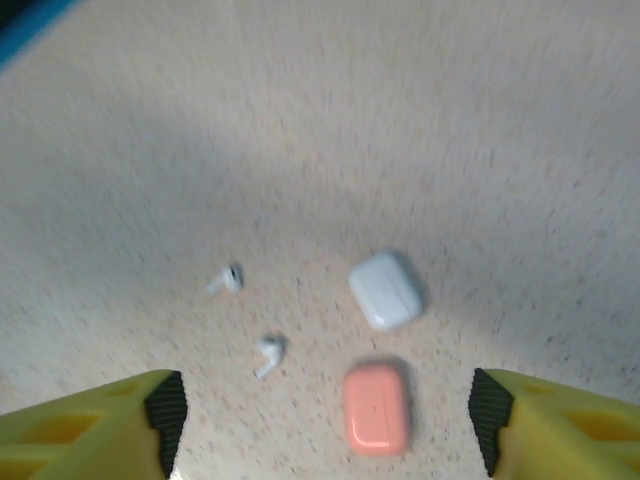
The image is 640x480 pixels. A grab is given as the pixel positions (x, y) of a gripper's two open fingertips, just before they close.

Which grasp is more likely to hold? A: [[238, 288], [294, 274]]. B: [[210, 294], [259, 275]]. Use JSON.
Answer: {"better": "B", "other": "finger_hits_object"}

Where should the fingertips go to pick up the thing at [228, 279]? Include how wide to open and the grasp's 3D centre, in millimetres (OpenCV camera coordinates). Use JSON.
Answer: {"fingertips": [[216, 285], [252, 277]], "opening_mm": 33, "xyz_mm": [-75, 33, 338]}

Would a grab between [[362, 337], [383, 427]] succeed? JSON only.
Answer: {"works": false, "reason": "finger_hits_object"}

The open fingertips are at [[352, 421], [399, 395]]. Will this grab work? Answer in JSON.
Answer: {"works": false, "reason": "too_narrow"}

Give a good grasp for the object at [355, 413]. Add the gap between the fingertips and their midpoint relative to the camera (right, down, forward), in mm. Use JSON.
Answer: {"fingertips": [[330, 412], [423, 405]], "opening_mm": 66, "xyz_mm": [39, 118, 278]}

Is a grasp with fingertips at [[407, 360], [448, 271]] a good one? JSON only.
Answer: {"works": false, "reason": "slips"}

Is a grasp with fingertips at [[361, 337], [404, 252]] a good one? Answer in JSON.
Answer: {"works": true}

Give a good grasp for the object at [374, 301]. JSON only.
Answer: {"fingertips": [[347, 312], [421, 275]]}

